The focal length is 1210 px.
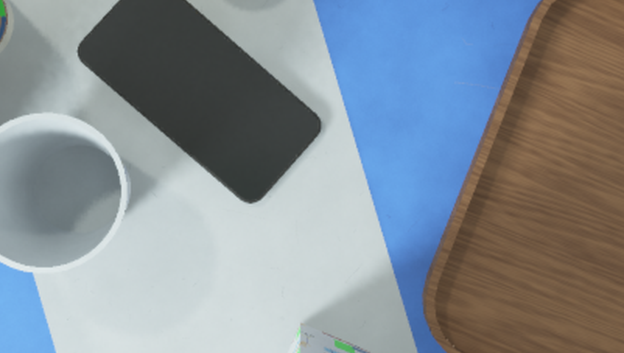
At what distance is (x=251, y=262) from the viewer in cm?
76.3

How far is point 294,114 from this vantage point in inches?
29.69

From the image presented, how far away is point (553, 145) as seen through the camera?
76.1 centimetres

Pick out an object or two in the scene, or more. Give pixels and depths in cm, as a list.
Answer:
- cup (44, 193): 75.8 cm

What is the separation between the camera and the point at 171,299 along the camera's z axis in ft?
2.505

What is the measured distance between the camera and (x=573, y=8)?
2.493 ft

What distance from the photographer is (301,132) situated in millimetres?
754
